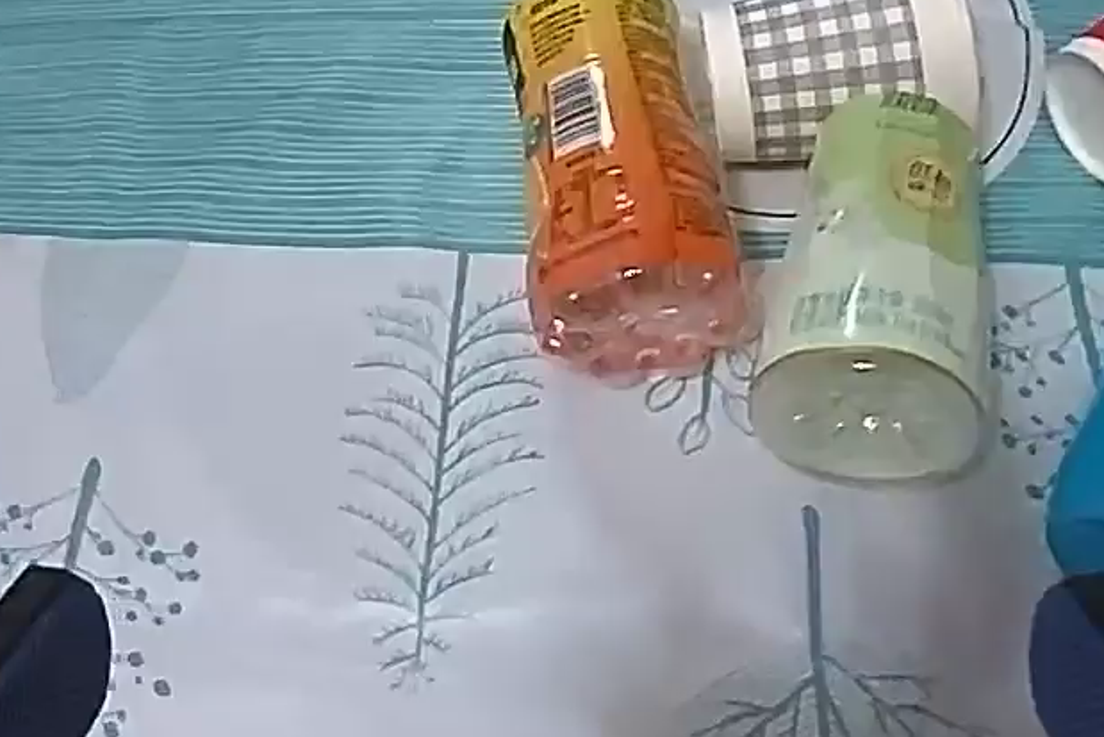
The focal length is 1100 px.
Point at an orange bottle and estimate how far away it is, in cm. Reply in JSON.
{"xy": [621, 186], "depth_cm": 30.9}
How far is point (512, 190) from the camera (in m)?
0.39
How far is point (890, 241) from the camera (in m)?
0.29
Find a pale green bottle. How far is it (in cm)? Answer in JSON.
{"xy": [880, 302], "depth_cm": 27.7}
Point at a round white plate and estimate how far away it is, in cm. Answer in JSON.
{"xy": [1013, 8], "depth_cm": 43.7}
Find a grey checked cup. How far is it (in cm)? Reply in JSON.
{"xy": [844, 61], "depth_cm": 34.5}
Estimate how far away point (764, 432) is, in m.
0.31
